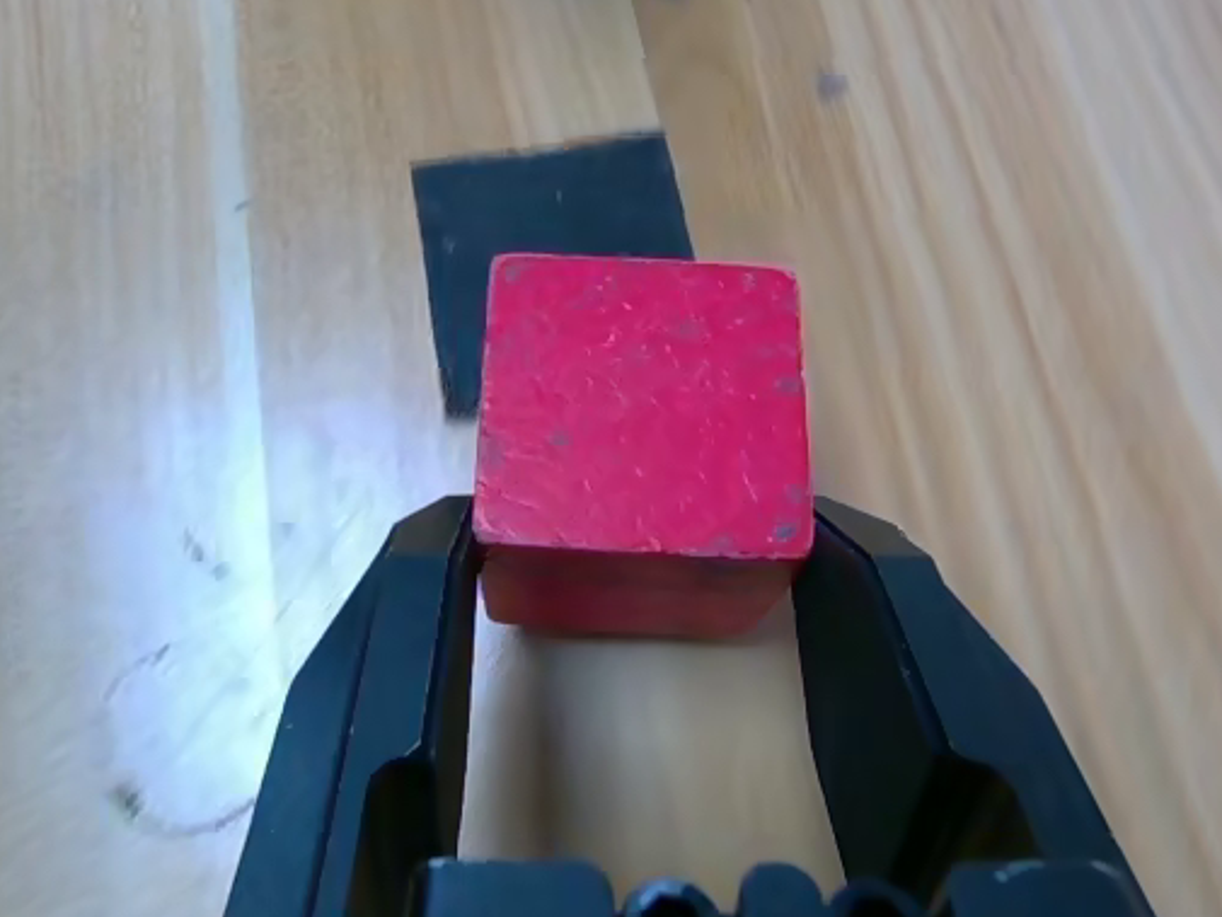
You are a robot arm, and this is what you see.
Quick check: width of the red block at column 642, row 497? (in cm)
It's about 3.9 cm across.
